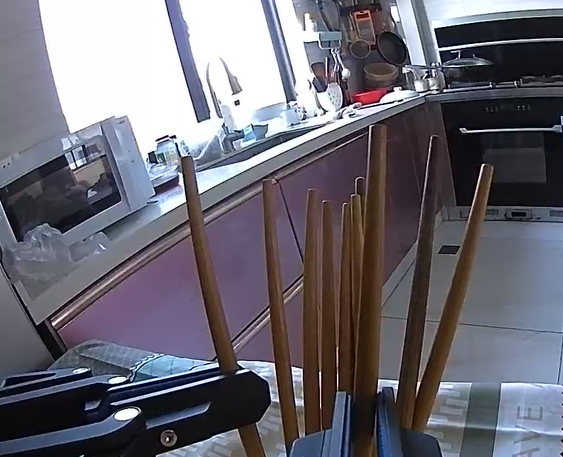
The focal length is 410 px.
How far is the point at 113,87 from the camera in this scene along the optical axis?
1.461 meters

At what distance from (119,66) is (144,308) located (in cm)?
114.5

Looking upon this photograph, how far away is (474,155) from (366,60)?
1.002 meters

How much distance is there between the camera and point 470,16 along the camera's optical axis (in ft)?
6.956

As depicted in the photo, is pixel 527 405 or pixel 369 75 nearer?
pixel 527 405

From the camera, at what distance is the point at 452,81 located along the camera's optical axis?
2152 millimetres

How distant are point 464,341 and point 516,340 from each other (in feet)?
0.648

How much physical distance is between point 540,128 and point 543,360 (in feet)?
4.262

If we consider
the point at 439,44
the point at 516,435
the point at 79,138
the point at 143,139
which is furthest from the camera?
the point at 439,44

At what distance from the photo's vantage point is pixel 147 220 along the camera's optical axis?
856mm

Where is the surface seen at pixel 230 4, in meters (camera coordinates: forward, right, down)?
(1.978, -0.333, -1.244)

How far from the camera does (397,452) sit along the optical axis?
79 mm

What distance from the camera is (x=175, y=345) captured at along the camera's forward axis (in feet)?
2.790

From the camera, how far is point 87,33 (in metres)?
1.339

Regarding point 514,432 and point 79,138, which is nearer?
point 514,432

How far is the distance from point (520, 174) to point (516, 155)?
0.118 metres

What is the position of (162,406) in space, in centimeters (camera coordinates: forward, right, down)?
(10.8, -3.7, 5.0)

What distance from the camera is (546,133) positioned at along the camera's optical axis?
175.8 cm

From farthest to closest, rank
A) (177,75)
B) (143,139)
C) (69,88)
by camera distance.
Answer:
1. (177,75)
2. (143,139)
3. (69,88)

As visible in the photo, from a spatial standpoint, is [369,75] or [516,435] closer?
[516,435]

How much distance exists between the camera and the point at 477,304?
4.913 feet

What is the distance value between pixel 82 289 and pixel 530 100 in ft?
6.914

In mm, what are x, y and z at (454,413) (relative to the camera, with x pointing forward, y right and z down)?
(238, 118, 127)
